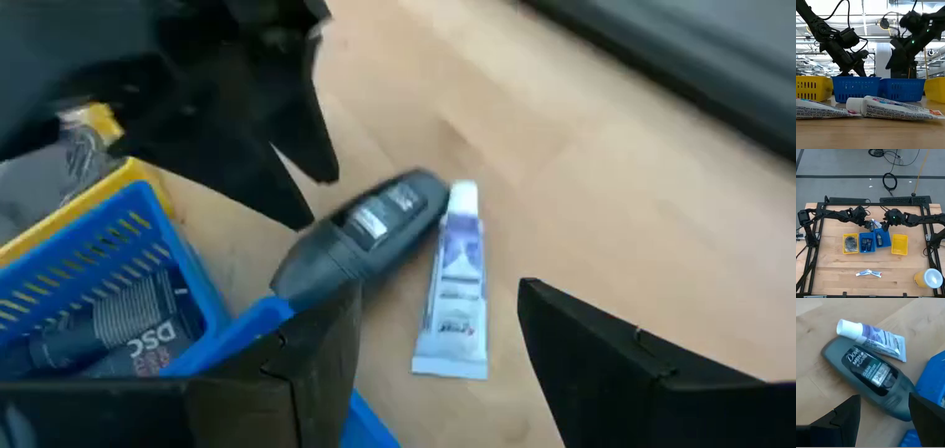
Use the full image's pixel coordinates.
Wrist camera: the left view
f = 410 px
Please say whether the tube at pixel column 454, row 280 lies to the right of the robot's hand. (yes/no)
Yes
how much left or right till im lined up with the bottle at pixel column 361, row 236
0.030 metres to the left
If the gripper moves 0.2 metres in the direction it points, is it still short of the tube at pixel column 454, row 280, or not? (yes/no)
No
